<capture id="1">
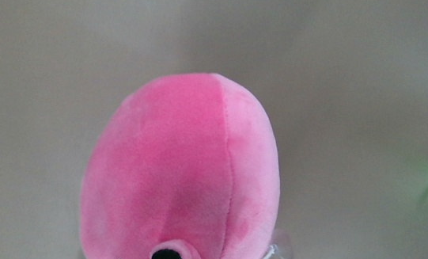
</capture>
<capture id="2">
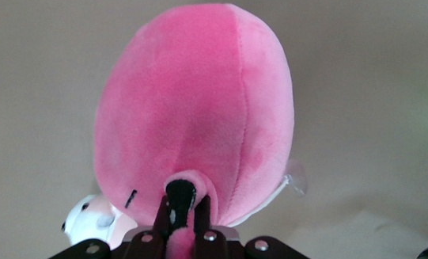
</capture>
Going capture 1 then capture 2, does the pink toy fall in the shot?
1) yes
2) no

2

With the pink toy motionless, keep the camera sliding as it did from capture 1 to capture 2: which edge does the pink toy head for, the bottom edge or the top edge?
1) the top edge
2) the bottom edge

1

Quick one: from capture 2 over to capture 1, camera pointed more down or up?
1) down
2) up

2

